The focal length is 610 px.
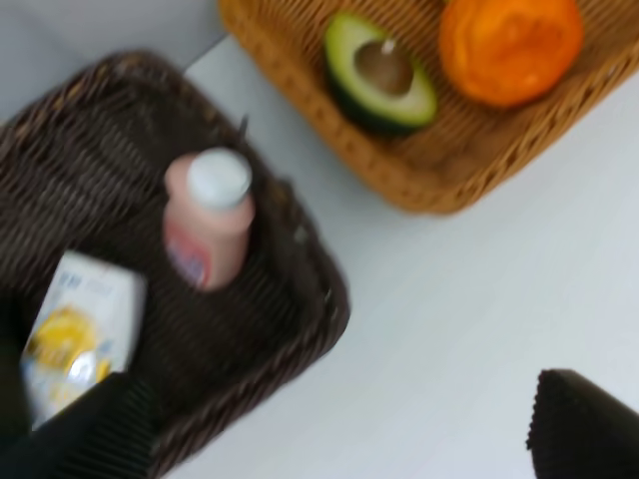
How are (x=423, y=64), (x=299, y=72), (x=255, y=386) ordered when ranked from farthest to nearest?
(x=423, y=64)
(x=299, y=72)
(x=255, y=386)

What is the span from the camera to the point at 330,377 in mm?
369

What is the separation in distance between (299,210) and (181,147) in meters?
0.100

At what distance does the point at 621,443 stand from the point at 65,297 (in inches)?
13.17

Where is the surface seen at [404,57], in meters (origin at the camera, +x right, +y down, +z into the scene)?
(0.051, -0.108, 0.366)

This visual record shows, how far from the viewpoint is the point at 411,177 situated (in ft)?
1.089

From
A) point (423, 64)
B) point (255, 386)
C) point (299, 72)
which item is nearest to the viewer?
point (255, 386)

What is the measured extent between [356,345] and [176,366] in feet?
0.371

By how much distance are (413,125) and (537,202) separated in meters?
0.088

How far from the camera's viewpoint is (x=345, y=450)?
14.20 inches

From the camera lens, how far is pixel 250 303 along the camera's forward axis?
1.238ft

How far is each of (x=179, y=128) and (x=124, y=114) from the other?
0.132 ft

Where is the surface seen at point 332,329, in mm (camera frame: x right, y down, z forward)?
(6, 44, 291)

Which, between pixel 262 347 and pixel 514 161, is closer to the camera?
pixel 514 161

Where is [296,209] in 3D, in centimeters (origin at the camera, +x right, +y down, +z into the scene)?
(-1.2, -1.4, 30.4)

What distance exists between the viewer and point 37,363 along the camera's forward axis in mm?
352

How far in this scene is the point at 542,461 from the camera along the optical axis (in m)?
0.109

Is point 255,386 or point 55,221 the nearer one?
point 255,386

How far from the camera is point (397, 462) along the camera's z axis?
1.167 feet

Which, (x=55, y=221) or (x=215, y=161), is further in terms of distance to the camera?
(x=55, y=221)

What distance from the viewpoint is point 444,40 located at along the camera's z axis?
1.186 feet

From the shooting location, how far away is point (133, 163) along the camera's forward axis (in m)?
0.391

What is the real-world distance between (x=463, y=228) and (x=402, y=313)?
0.065 metres
